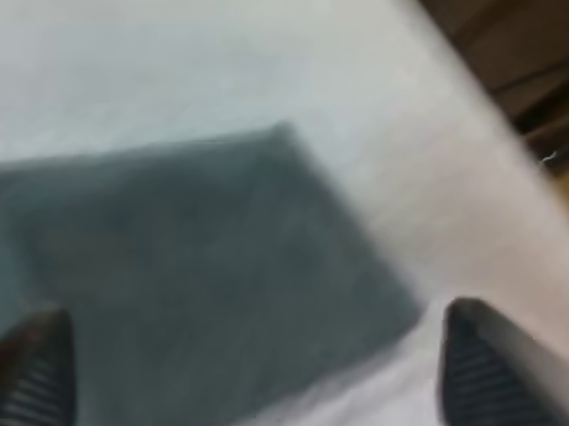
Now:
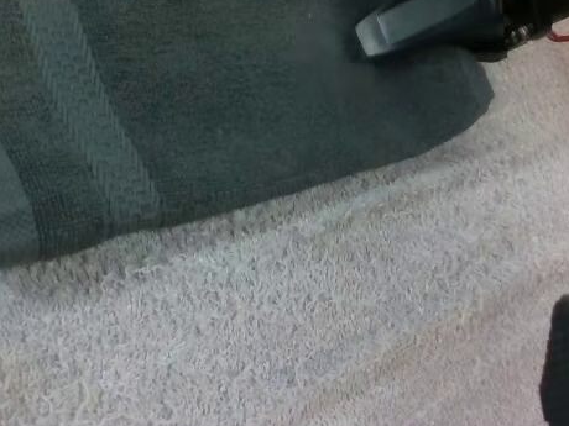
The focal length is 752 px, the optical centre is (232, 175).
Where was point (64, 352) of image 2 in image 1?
out of view
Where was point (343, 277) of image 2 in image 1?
out of view
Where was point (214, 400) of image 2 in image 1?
out of view
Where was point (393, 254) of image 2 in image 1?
out of view
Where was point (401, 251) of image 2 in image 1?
out of view
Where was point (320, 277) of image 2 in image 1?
out of view
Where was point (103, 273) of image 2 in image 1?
out of view
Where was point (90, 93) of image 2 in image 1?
hidden
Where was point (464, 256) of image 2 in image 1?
out of view
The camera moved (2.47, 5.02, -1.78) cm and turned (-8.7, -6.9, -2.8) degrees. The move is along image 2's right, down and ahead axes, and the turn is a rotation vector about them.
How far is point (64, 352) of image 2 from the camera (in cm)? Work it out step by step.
Match in image 1: out of view, so can't triangulate
Depth ≈ 28.4 cm
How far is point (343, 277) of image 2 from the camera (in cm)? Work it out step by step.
Match in image 1: out of view, so can't triangulate
Depth ≈ 36.0 cm
